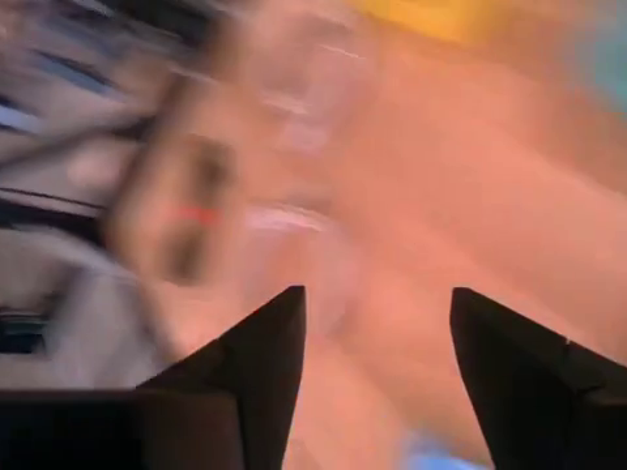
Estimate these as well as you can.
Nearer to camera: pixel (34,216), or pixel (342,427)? Of pixel (34,216) and pixel (342,427), nearest the camera position is pixel (342,427).
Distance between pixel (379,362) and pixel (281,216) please The segment joining pixel (379,362) and pixel (281,216) has a length of 19.2 cm.
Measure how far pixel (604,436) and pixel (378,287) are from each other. From pixel (604,436) to pixel (378,287) it is 33.0 cm.
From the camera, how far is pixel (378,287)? From the viewpoint of this photo, pixel (378,287) is 38.1 cm away.
